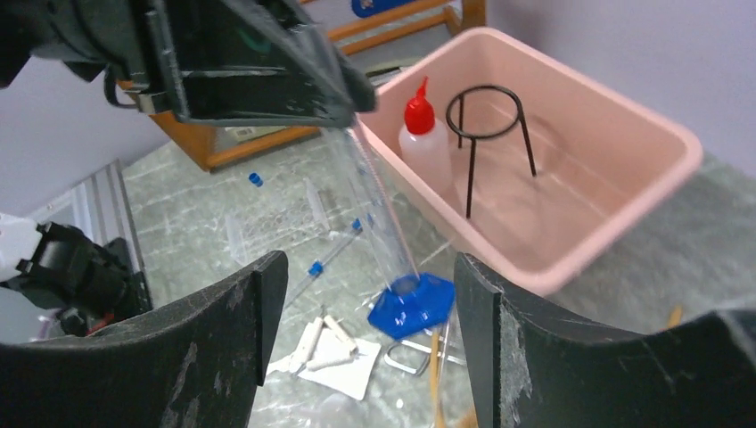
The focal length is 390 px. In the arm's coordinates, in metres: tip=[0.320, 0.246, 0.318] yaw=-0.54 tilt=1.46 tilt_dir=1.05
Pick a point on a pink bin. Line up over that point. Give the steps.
Pink bin: at (615, 155)
Where the gripper would land: (408, 332)
Gap right in the picture ~ 0.207 m
Gap up in the picture ~ 0.207 m
Picture right, in the arm's axes = (cos(yaw), sin(yaw)) = (cos(-0.54), sin(-0.54)) = (0.858, -0.514)
Picture up, in the arm's axes = (-sin(yaw), cos(yaw)) = (0.514, 0.858)
Move = gap right * picture right + gap up * picture up = 0.207 * (0.858, -0.514) + 0.207 * (0.514, 0.858) = (0.284, 0.071) m
Goal = tip + move = (0.320, 0.246) + (0.284, 0.071) = (0.604, 0.317) m
Length of the move = sqrt(0.284**2 + 0.071**2) = 0.293 m
Lined up before the move (within 0.02 m)? 0.293 >= 0.02, so no
